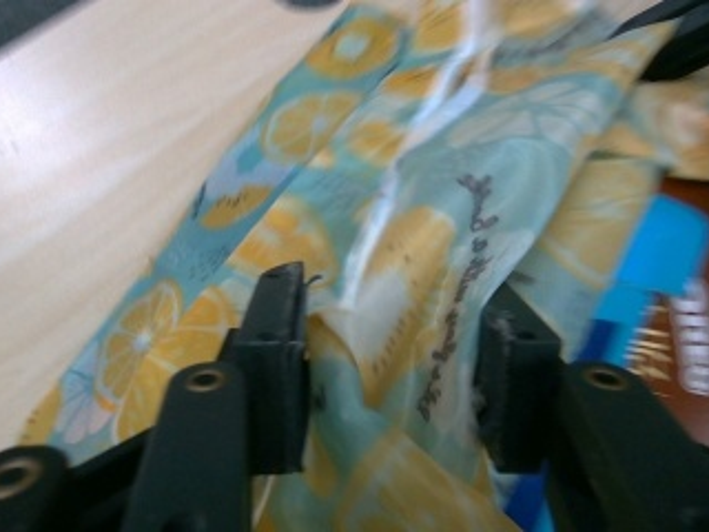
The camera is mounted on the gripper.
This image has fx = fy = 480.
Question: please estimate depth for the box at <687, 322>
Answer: ~16.2 cm

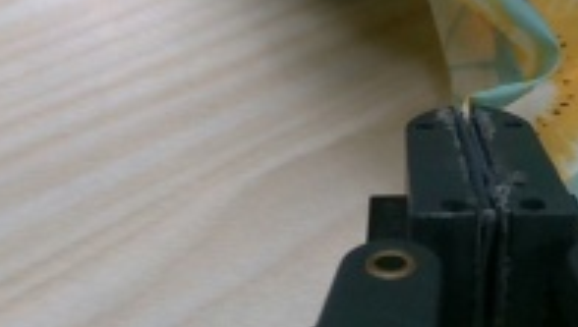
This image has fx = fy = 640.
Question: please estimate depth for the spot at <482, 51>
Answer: ~12.1 cm

